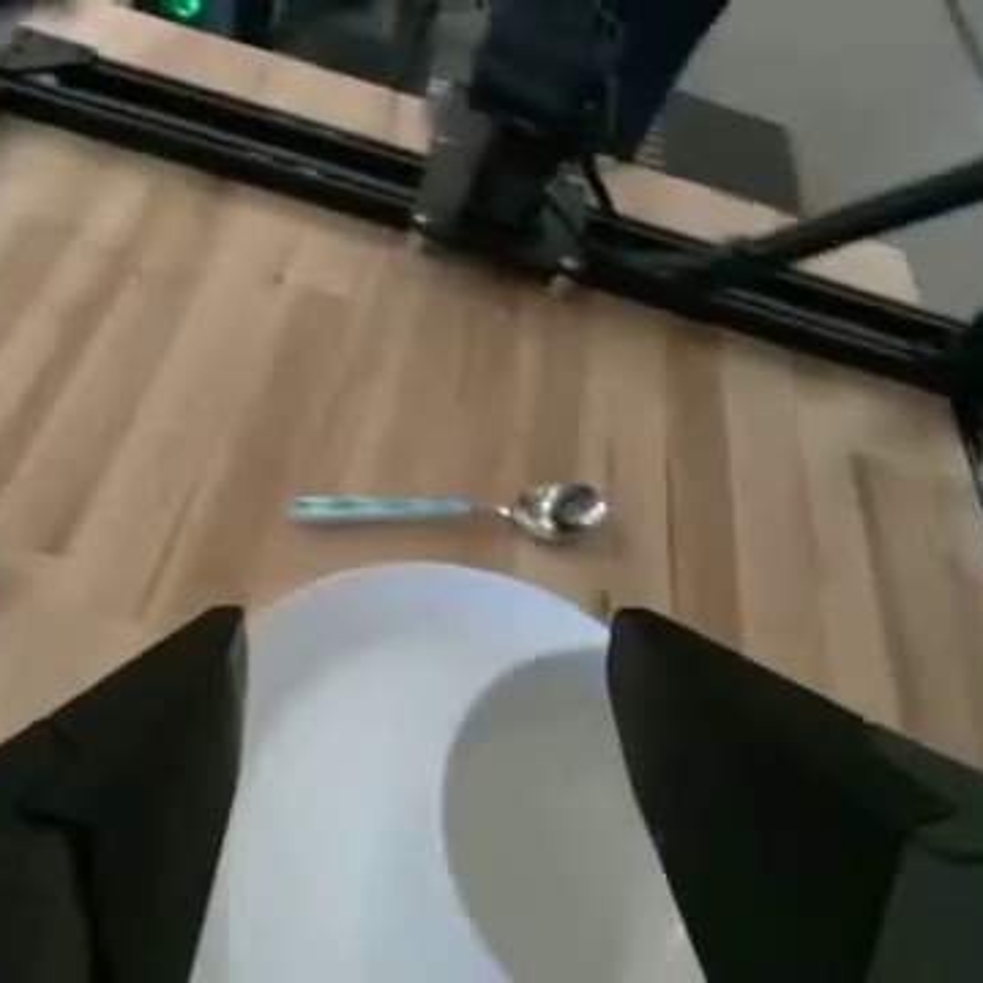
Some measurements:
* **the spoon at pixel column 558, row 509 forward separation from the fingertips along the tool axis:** 37.5 cm
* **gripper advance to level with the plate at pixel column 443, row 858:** 14.3 cm
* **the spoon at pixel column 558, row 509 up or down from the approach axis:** down
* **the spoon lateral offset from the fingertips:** 9.7 cm to the right
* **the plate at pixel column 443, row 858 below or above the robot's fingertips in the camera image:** below
